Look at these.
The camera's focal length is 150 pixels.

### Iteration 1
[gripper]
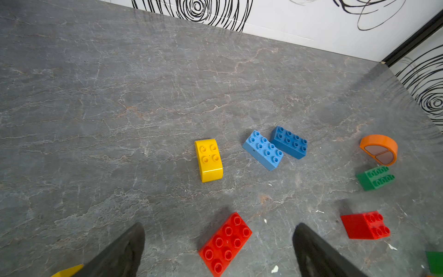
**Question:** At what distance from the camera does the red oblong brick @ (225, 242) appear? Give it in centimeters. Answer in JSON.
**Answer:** {"value_cm": 18.6}

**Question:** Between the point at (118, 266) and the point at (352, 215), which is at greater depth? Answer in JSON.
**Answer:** {"value": "point at (352, 215)"}

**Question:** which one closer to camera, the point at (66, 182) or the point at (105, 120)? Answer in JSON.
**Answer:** {"value": "point at (66, 182)"}

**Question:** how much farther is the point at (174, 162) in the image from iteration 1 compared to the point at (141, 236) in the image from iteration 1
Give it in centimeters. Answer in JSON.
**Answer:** {"value_cm": 14.1}

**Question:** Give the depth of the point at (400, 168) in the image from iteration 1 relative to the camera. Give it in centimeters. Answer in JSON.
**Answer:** {"value_cm": 35.2}


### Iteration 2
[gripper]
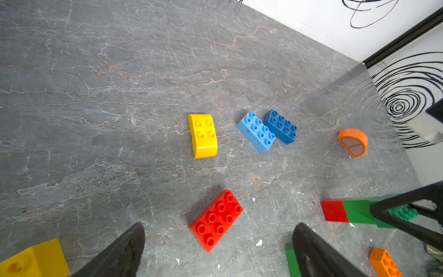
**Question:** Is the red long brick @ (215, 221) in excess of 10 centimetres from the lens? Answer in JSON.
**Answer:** {"value": true}


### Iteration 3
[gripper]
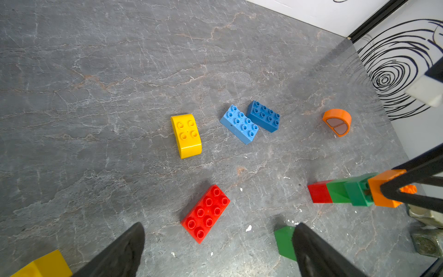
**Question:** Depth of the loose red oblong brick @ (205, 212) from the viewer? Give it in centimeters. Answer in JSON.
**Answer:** {"value_cm": 20.1}

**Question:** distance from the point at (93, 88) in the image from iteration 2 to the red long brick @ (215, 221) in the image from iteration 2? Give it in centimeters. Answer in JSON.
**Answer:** {"value_cm": 21.7}

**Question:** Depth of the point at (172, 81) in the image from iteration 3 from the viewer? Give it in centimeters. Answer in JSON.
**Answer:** {"value_cm": 26.4}


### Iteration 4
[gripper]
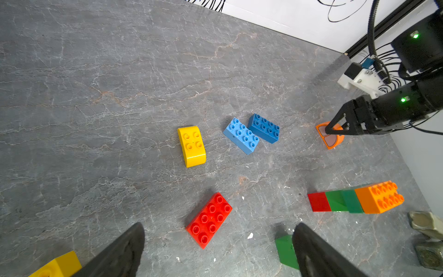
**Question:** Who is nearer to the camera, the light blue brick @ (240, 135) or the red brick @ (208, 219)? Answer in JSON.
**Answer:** {"value": "red brick"}

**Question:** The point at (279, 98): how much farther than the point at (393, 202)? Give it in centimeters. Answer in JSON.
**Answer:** {"value_cm": 18.0}

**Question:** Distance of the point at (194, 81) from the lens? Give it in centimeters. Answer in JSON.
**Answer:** {"value_cm": 31.2}

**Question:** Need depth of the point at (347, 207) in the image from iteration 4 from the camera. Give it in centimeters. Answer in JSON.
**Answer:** {"value_cm": 24.6}


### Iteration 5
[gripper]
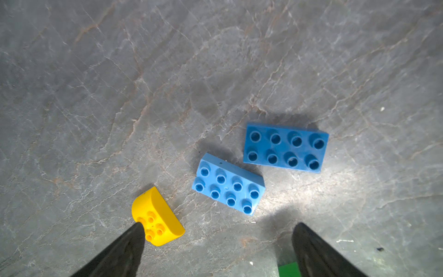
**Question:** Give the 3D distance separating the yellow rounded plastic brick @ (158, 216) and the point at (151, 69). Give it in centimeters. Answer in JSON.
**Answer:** {"value_cm": 14.2}


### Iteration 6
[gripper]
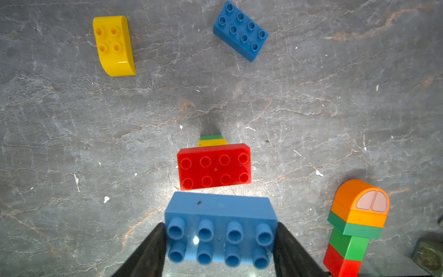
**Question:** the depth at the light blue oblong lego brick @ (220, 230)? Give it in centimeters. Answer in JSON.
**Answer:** {"value_cm": 8.6}

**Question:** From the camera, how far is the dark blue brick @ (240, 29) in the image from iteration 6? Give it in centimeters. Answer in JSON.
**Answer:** {"value_cm": 19.0}

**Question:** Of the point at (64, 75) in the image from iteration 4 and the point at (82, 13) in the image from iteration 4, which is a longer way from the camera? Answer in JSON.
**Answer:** {"value": "point at (82, 13) in the image from iteration 4"}

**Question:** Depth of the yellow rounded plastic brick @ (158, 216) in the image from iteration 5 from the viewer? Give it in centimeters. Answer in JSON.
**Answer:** {"value_cm": 16.7}

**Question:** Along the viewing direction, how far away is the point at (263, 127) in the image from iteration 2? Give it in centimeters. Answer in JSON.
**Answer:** {"value_cm": 26.4}

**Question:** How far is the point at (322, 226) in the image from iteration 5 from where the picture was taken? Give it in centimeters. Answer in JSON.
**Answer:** {"value_cm": 15.7}

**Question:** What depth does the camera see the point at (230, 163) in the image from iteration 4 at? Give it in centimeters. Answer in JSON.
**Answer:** {"value_cm": 27.6}

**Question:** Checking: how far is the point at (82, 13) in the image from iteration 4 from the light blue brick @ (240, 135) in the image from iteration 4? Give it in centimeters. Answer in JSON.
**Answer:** {"value_cm": 34.9}

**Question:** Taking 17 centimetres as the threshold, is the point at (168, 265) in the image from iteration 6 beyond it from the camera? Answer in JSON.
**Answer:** {"value": true}

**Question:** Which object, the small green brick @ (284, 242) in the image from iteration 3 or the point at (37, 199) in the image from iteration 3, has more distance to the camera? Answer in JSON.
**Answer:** {"value": "small green brick @ (284, 242) in the image from iteration 3"}

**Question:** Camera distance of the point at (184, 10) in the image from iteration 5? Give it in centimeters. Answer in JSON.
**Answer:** {"value_cm": 13.3}

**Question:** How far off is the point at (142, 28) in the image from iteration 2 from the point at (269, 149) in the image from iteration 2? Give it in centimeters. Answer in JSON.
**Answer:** {"value_cm": 29.0}

